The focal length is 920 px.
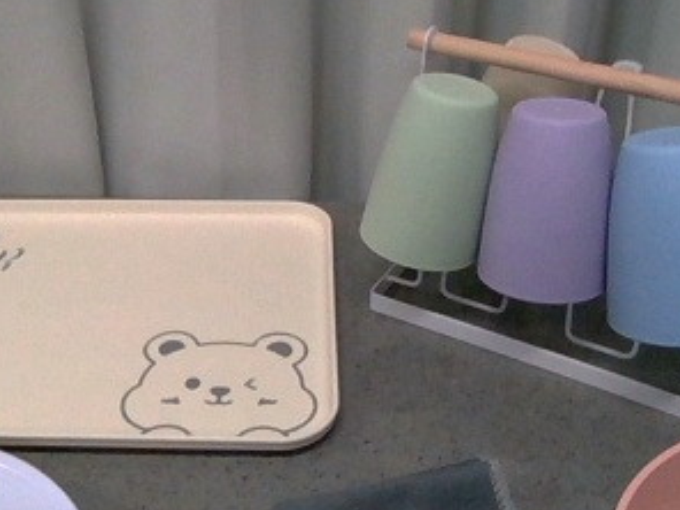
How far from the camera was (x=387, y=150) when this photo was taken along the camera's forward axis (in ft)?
1.919

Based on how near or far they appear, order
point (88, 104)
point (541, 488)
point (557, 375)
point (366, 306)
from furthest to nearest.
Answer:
point (88, 104), point (366, 306), point (557, 375), point (541, 488)

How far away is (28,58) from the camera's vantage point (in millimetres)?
689

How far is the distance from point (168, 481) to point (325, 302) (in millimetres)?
194

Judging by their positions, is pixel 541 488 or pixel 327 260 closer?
pixel 541 488

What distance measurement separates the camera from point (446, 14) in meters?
0.704

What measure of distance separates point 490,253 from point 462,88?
0.102m

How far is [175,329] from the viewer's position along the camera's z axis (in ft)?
2.035

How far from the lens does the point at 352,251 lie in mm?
726

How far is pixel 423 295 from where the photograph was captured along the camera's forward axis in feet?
2.156

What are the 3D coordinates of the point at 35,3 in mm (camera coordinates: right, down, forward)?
(-227, -188, 663)

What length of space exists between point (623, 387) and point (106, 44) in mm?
454

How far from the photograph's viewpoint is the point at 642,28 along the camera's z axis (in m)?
0.744

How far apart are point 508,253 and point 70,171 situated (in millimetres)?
390

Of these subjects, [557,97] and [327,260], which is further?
[327,260]

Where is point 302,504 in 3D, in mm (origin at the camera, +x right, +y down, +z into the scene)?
(-20, 129, 478)

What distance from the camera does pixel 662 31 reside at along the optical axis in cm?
72.9

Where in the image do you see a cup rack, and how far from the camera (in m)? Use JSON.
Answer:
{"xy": [522, 338], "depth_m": 0.613}
